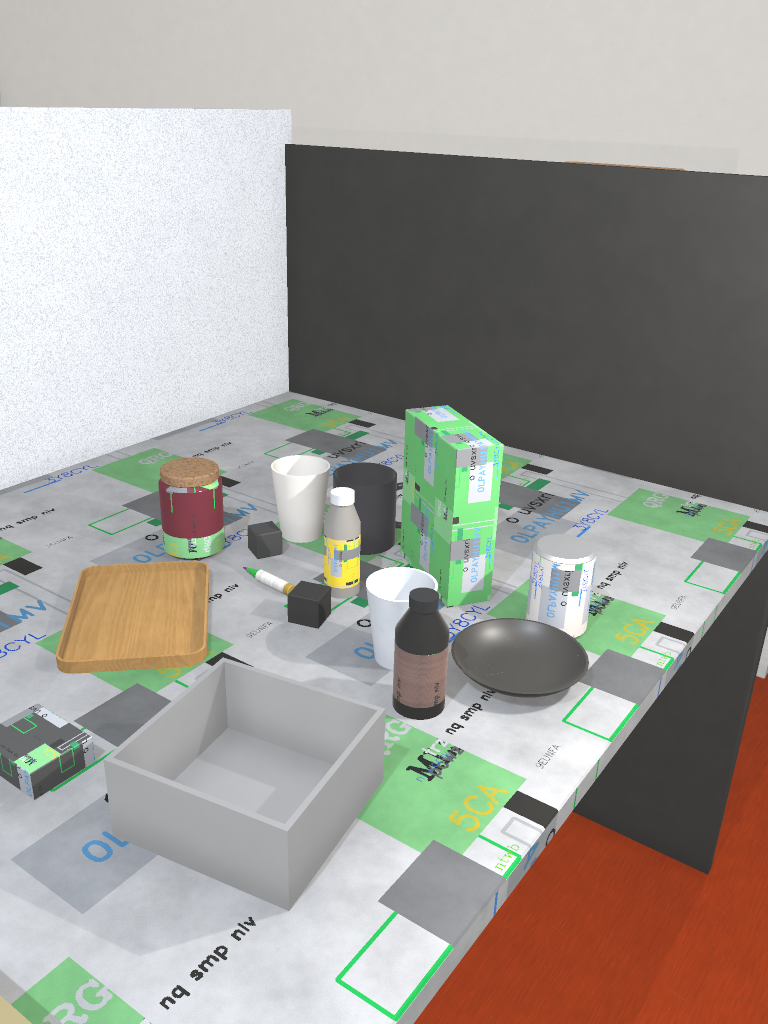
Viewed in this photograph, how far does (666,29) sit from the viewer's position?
3.717 metres

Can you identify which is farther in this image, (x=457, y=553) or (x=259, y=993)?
(x=457, y=553)

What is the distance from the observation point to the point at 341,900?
0.734 meters

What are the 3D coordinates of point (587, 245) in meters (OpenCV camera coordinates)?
(0.332, -0.435, 1.491)

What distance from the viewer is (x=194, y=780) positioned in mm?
852

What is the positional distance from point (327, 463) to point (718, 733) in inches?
35.12

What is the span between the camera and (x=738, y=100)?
147.06 inches

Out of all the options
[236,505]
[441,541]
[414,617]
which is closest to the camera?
[414,617]

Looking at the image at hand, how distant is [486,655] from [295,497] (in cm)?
37.8

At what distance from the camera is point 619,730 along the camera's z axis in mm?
944

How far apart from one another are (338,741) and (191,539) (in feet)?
1.540

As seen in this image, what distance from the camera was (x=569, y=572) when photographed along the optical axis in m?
1.053

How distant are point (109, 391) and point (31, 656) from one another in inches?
26.30

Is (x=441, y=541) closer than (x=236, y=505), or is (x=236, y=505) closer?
(x=441, y=541)

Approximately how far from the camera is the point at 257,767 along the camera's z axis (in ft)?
2.857

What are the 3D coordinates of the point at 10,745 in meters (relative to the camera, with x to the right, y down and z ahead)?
(-0.347, 0.217, 0.848)

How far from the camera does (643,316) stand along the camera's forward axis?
1.475m

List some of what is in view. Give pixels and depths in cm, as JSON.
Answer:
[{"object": "bottle", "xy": [342, 545], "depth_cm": 114.1}, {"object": "box", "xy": [450, 502], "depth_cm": 110.7}]
